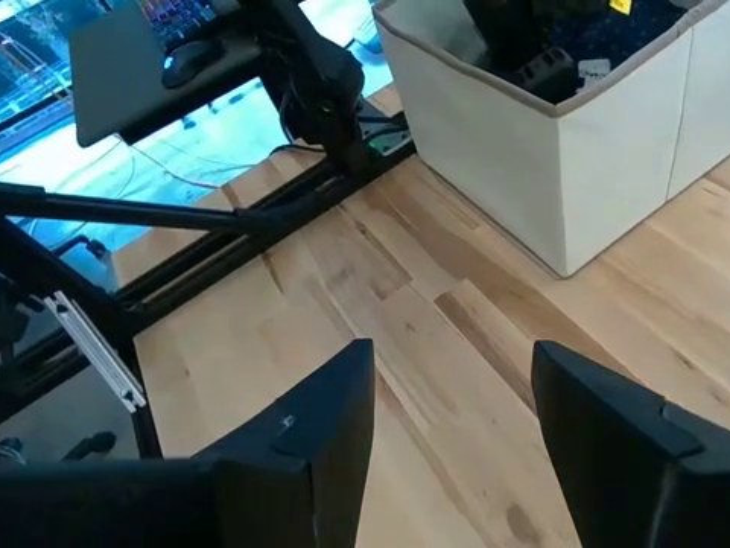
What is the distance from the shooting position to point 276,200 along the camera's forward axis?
0.705 m

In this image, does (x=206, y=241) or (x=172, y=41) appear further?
(x=172, y=41)

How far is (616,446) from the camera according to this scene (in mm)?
68

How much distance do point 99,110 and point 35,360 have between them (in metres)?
0.538

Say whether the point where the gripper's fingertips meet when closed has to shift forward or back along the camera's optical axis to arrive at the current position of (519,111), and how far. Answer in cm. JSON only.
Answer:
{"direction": "forward", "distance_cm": 26.2}

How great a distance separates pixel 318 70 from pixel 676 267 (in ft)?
1.396

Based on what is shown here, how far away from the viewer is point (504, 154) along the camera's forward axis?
435 mm

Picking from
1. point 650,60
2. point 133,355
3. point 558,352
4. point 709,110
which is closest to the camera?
point 558,352

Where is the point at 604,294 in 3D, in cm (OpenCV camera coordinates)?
(23.3, 2.0, 45.5)

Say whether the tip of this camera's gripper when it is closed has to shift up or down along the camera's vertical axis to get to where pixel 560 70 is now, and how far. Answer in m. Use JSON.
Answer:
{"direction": "up", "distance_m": 0.201}

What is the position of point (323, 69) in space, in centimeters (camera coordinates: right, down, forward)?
(-4.5, -22.6, 55.1)

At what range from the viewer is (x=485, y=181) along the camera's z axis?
1.679 feet

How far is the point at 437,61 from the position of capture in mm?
440

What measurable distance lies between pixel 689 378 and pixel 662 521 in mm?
403

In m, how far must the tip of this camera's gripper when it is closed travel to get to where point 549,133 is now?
0.294

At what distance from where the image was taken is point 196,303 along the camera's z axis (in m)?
0.658

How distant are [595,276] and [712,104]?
188 millimetres

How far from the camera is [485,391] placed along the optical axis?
1.452 feet

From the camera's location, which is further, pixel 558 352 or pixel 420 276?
pixel 420 276

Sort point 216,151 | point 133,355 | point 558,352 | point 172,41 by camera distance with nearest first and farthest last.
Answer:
point 558,352 < point 133,355 < point 172,41 < point 216,151

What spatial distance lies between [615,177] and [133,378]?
1.841 feet

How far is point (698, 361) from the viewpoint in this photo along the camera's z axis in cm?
38.7

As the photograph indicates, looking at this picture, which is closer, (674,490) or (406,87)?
(674,490)

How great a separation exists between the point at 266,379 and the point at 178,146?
8.538 feet

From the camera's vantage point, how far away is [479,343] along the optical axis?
47.5 centimetres

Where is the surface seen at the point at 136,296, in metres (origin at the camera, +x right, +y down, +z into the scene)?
(-0.298, 0.029, 0.681)

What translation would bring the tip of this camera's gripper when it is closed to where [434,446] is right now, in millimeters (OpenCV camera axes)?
(39, 134, 323)
